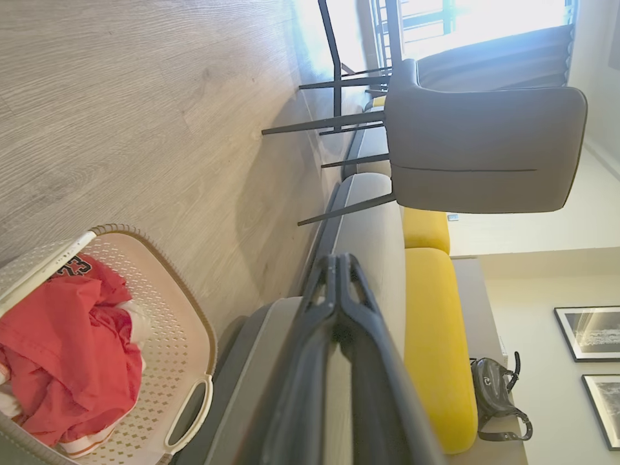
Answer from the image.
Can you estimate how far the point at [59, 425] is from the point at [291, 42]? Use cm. Straight line: 147.5 centimetres.
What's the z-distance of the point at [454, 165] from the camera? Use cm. That's 94.1 centimetres.
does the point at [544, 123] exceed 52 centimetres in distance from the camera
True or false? True
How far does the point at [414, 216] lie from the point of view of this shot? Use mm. That's 2435 millimetres.
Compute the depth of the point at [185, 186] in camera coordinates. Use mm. 738 millimetres from the camera.
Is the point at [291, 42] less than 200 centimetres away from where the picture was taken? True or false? True
